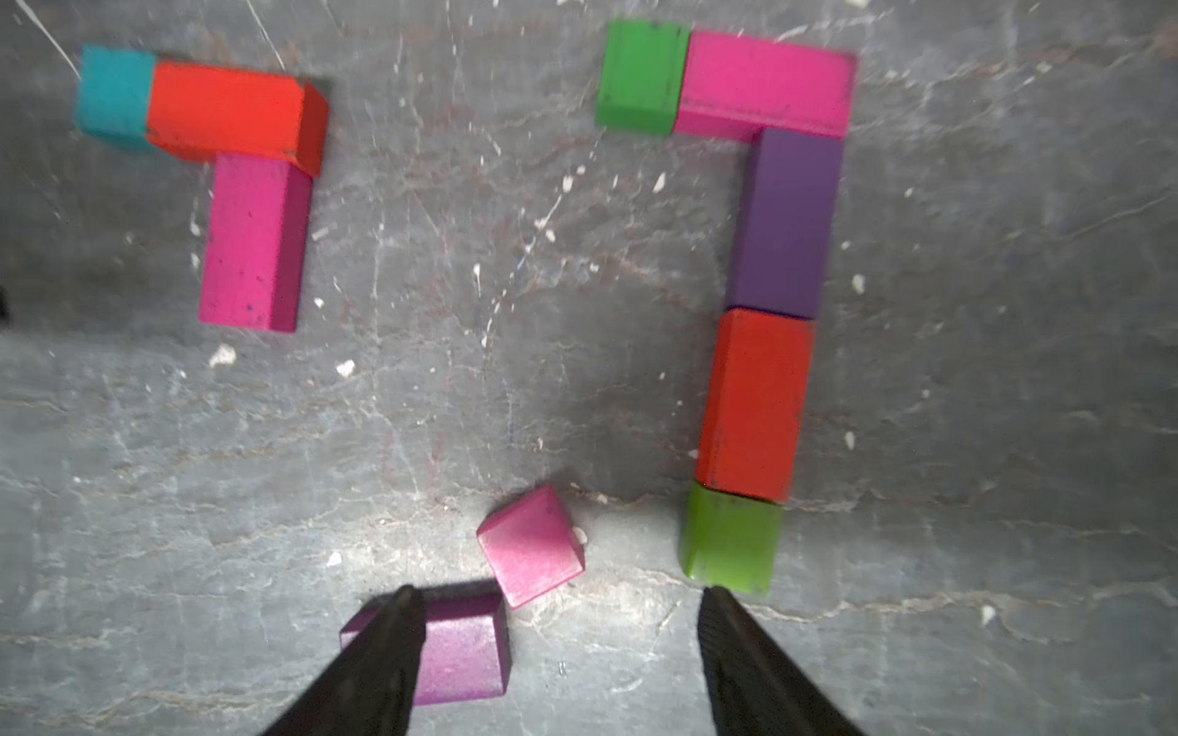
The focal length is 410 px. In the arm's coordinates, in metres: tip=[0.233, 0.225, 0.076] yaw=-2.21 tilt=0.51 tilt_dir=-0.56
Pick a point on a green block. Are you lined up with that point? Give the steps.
Green block: pixel (644, 65)
Spot straight below the gripper: (577, 515)
Error right in the image ≈ 0.024 m
Error up in the image ≈ 0.152 m
Image right, in the arm's axes = (cos(yaw), sin(yaw)) = (cos(-2.21), sin(-2.21)) = (-0.597, -0.803)
Image up, in the arm's axes = (-sin(yaw), cos(yaw)) = (0.803, -0.597)
Move = error right × image right + error up × image up = 0.024 × (-0.597, -0.803) + 0.152 × (0.803, -0.597) = (0.108, -0.110) m
New position = tip + move = (0.233, 0.225) + (0.108, -0.110) = (0.341, 0.115) m
Distance to move = √(0.108² + (-0.110)²) = 0.154 m
Lined up (within 0.02 m)? 0.154 ≥ 0.02, so no
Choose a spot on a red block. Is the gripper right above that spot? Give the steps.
Red block: pixel (767, 343)
Spot straight below the gripper: (577, 515)
Error right in the image ≈ 0.067 m
Error up in the image ≈ 0.061 m
Image right, in the arm's axes = (cos(yaw), sin(yaw)) = (cos(-2.21), sin(-2.21)) = (-0.597, -0.803)
Image up, in the arm's axes = (-sin(yaw), cos(yaw)) = (0.803, -0.597)
Move = error right × image right + error up × image up = 0.067 × (-0.597, -0.803) + 0.061 × (0.803, -0.597) = (0.009, -0.090) m
New position = tip + move = (0.233, 0.225) + (0.009, -0.090) = (0.242, 0.135) m
Distance to move = √(0.009² + (-0.090)²) = 0.090 m
Lined up (within 0.02 m)? 0.090 ≥ 0.02, so no
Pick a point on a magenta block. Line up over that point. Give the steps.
Magenta block: pixel (259, 187)
Spot straight below the gripper: (577, 515)
Error right in the image ≈ -0.117 m
Error up in the image ≈ 0.115 m
Image right, in the arm's axes = (cos(yaw), sin(yaw)) = (cos(-2.21), sin(-2.21)) = (-0.597, -0.803)
Image up, in the arm's axes = (-sin(yaw), cos(yaw)) = (0.803, -0.597)
Move = error right × image right + error up × image up = -0.117 × (-0.597, -0.803) + 0.115 × (0.803, -0.597) = (0.162, 0.025) m
New position = tip + move = (0.233, 0.225) + (0.162, 0.025) = (0.395, 0.250) m
Distance to move = √(0.162² + 0.025²) = 0.164 m
Lined up before the move (within 0.02 m)? 0.164 ≥ 0.02, so no
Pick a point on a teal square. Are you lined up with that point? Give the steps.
Teal square: pixel (116, 72)
Spot straight below the gripper: (577, 515)
Error right in the image ≈ -0.173 m
Error up in the image ≈ 0.157 m
Image right, in the arm's axes = (cos(yaw), sin(yaw)) = (cos(-2.21), sin(-2.21)) = (-0.597, -0.803)
Image up, in the arm's axes = (-sin(yaw), cos(yaw)) = (0.803, -0.597)
Move = error right × image right + error up × image up = -0.173 × (-0.597, -0.803) + 0.157 × (0.803, -0.597) = (0.229, 0.045) m
New position = tip + move = (0.233, 0.225) + (0.229, 0.045) = (0.462, 0.270) m
Distance to move = √(0.229² + 0.045²) = 0.233 m
Lined up (within 0.02 m)? 0.233 ≥ 0.02, so no
